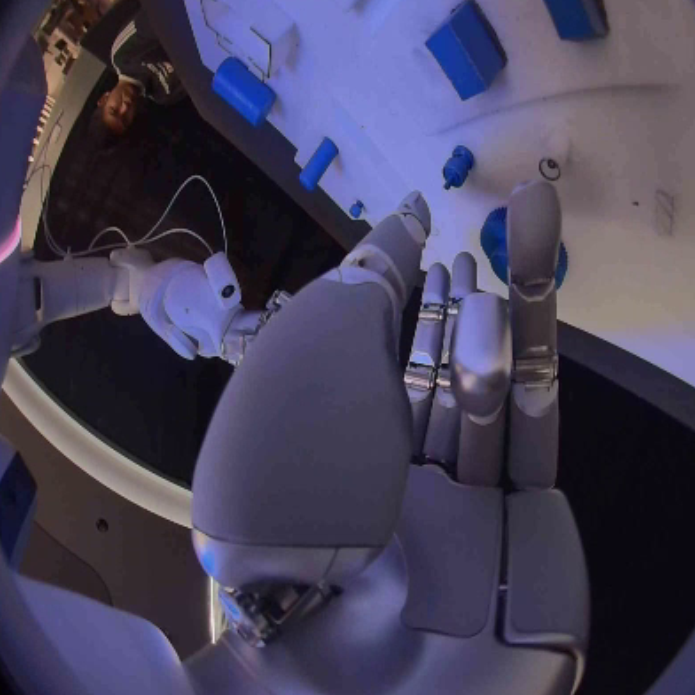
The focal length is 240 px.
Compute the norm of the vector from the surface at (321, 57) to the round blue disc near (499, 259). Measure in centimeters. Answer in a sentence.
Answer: The direct distance between the surface at (321, 57) and the round blue disc near (499, 259) works out to 15.4 centimeters.
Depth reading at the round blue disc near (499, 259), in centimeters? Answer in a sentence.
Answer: From the viewpoint of this photo, the round blue disc near (499, 259) is 13.0 centimeters away.
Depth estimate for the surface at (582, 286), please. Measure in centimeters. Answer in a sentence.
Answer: Along the camera's viewing axis, the surface at (582, 286) is 11.5 centimeters out.
